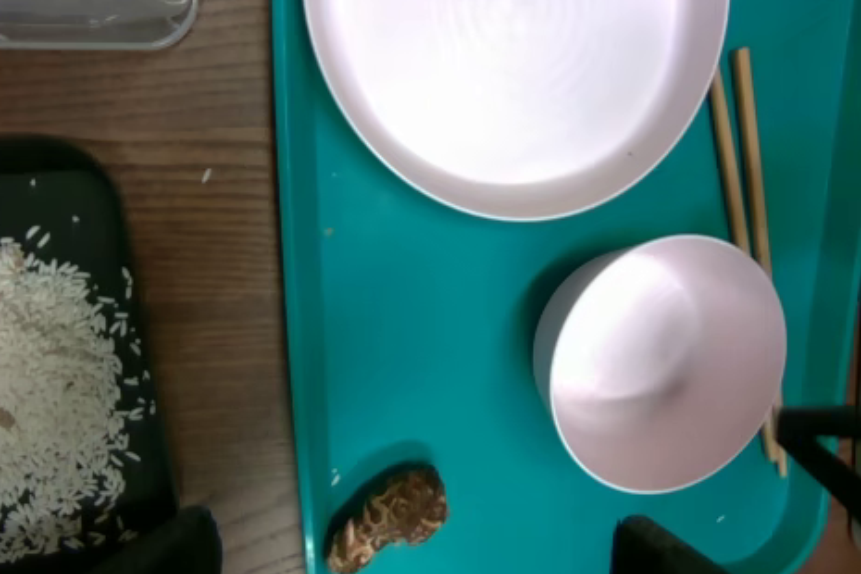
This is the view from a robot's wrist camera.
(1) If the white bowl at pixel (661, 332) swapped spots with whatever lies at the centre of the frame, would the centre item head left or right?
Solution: Right
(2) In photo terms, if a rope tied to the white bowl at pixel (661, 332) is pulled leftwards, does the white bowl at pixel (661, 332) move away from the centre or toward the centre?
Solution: Toward the centre
